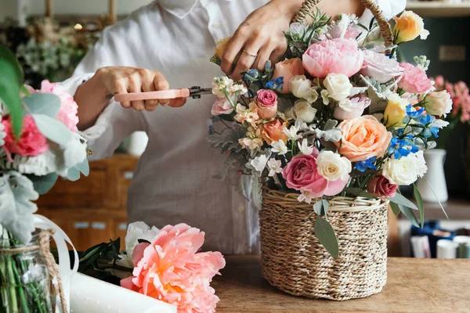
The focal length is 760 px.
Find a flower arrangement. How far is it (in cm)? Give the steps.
Pixel: (332, 116)
Opposite edges: (207, 139), (447, 95)
Size in pixels = √((447 − 207)² + (139 − 95)²) = 244 px
Physical size ≈ 33.1 cm
Depth = focal length × physical size ÷ size in pixels = 760 × 33.1 ÷ 244 = 103.1 cm
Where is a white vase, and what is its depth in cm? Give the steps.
Pixel: (434, 177)
Opposite edges: (433, 202), (435, 149)
Size in pixels = √((435 − 433)² + (202 − 149)²) = 53 px
Physical size ≈ 15.8 cm
Depth = focal length × physical size ÷ size in pixels = 760 × 15.8 ÷ 53 = 226.6 cm
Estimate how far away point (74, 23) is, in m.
3.03
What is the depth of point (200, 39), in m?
1.36
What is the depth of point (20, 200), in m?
0.85
